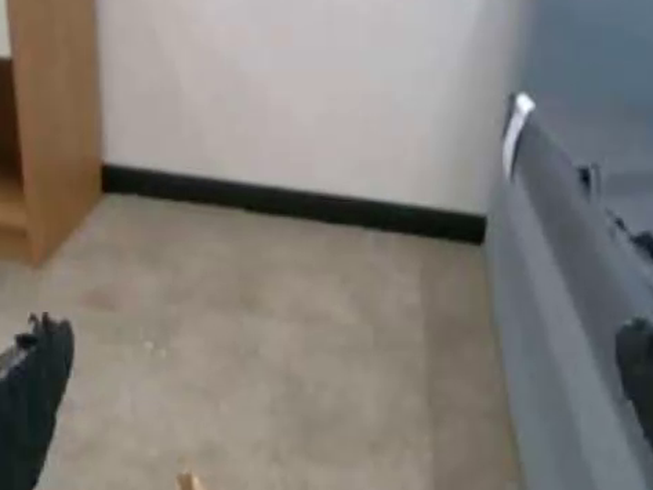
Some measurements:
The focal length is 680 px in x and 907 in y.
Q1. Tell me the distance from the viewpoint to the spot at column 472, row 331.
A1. 1.178 m

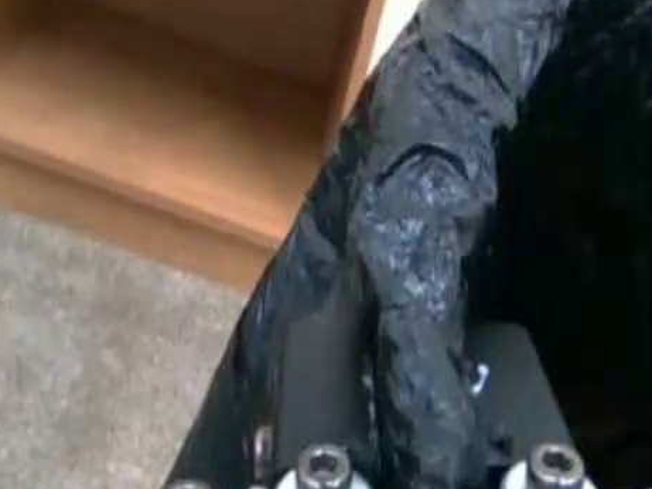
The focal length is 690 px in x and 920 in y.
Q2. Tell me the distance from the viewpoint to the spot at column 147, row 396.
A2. 0.592 m

